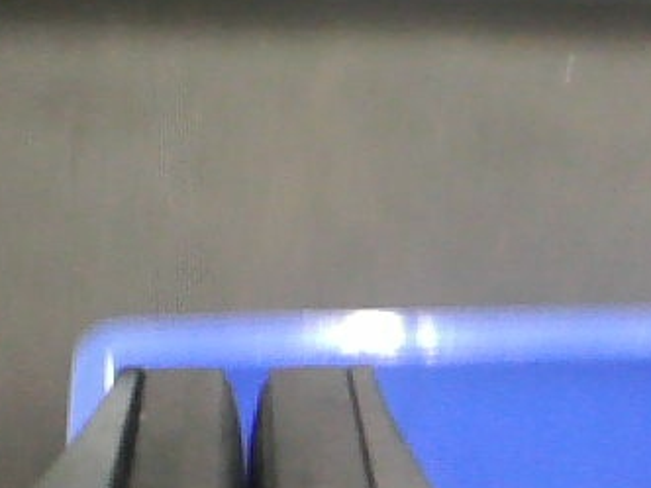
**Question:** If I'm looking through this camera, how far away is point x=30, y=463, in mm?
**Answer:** around 542 mm

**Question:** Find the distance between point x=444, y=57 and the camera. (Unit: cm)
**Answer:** around 88.2 cm

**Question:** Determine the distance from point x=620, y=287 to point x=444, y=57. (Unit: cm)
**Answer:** around 27.9 cm

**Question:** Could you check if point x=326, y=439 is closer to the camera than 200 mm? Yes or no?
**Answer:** yes

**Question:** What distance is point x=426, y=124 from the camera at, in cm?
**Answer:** around 81.1 cm

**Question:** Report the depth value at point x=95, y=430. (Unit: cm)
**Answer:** around 9.6 cm

